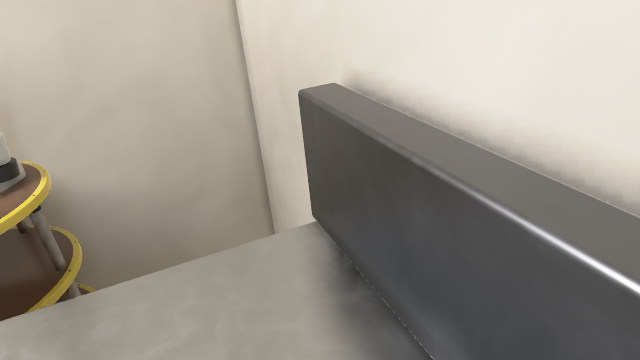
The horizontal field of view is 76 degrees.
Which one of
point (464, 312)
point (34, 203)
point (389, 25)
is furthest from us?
point (34, 203)

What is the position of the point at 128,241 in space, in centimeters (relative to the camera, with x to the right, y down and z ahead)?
(-71.8, 23.1, 154.3)

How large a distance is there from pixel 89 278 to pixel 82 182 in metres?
0.390

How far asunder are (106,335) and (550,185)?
623 millimetres

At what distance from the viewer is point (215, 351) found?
0.570m

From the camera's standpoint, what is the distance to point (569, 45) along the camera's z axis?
0.353 m

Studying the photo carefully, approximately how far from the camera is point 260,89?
1.372 m

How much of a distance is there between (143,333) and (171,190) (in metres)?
0.985

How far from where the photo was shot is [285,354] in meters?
0.555

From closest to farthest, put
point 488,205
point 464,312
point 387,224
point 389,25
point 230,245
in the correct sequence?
point 488,205 → point 464,312 → point 387,224 → point 389,25 → point 230,245

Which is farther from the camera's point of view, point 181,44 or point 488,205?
point 181,44

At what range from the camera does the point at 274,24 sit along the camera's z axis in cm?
106.2

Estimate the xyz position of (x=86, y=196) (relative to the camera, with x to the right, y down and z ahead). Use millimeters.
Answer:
(-805, 57, 1419)

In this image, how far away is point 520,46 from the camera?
39.8cm

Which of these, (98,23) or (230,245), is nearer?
(98,23)

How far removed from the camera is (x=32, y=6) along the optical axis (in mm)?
1161

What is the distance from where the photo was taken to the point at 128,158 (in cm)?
142.6

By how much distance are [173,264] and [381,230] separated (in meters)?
1.315

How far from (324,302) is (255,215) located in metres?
1.123

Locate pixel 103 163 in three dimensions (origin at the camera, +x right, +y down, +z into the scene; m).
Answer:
(-0.736, -0.056, 1.400)

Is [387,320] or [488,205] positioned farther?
[387,320]

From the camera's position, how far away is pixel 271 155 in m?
1.475

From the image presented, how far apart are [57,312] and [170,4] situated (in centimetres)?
99.3
